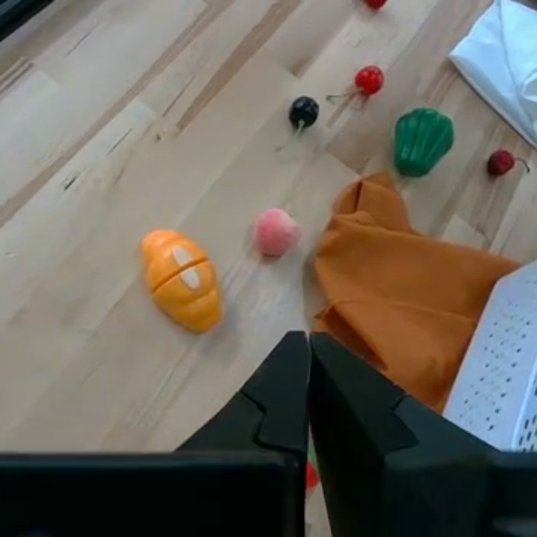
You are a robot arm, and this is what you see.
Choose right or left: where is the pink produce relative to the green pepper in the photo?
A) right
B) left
B
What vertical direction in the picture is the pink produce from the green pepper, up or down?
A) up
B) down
B
